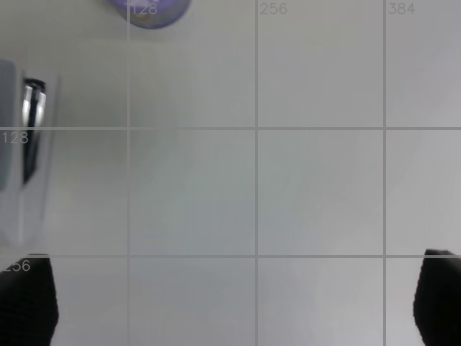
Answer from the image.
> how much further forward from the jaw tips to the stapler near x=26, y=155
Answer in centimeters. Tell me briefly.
19.0 cm ahead.
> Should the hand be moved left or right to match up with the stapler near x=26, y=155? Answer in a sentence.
For the stapler near x=26, y=155, it's left.
